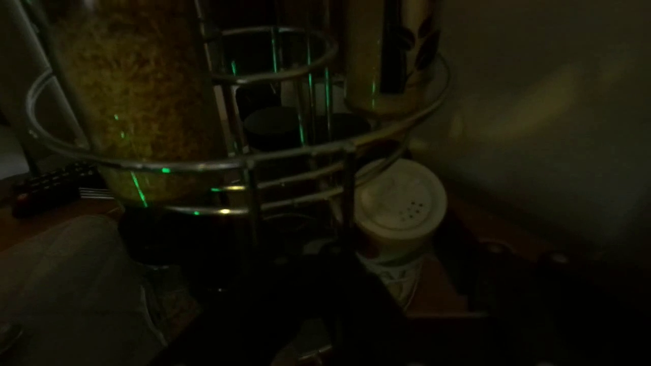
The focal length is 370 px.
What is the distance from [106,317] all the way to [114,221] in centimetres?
10.1

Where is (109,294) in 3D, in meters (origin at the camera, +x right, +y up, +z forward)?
(-0.153, -0.076, 0.260)

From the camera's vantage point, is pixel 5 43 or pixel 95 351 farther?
pixel 5 43

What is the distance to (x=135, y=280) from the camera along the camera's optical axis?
269 millimetres

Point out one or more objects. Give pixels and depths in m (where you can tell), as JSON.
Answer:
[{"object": "tall grain-filled jar", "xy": [137, 101]}, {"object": "white container", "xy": [399, 201]}, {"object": "patterned jar", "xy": [394, 55], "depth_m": 0.170}, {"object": "wall", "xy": [550, 122], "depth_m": 0.286}]

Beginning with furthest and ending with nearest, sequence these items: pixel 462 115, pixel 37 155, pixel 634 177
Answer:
pixel 37 155, pixel 462 115, pixel 634 177

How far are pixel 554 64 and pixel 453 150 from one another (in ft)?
0.373

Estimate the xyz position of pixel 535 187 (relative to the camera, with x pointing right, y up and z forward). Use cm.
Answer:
(17.3, -0.3, 31.3)

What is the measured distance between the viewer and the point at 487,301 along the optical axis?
0.101m

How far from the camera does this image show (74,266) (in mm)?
282

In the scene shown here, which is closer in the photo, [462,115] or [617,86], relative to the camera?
[617,86]

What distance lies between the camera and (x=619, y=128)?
255mm

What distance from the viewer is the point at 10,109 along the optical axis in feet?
5.117

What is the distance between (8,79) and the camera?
1.552 meters

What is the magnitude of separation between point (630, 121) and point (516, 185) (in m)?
0.095

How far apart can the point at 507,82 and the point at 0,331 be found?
1.276 feet

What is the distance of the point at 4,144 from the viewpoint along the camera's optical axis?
4.002ft

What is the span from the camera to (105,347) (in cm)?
22.9
